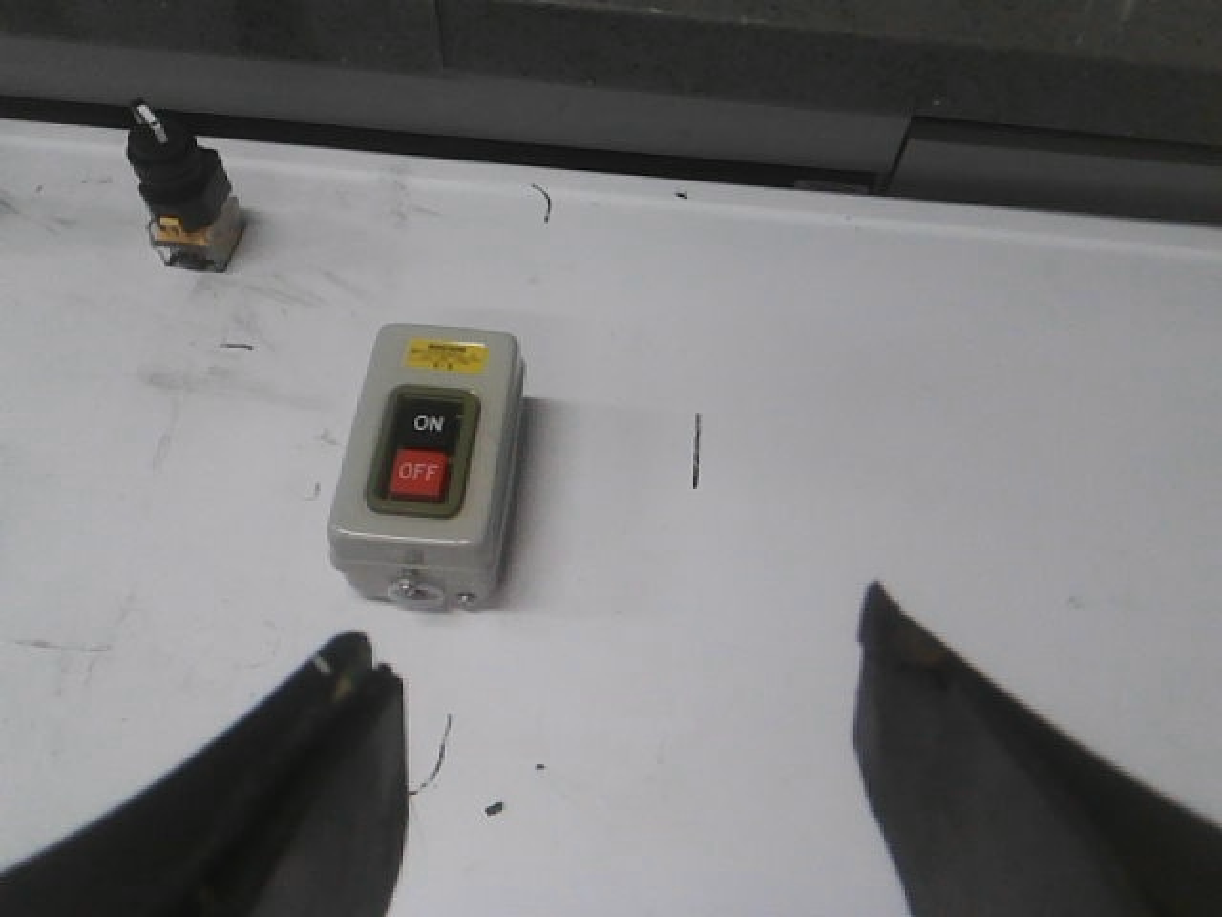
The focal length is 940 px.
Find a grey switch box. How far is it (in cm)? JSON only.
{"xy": [417, 524], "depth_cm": 31.5}
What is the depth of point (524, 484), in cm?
38.3
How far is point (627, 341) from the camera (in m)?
0.427
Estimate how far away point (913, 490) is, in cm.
39.0
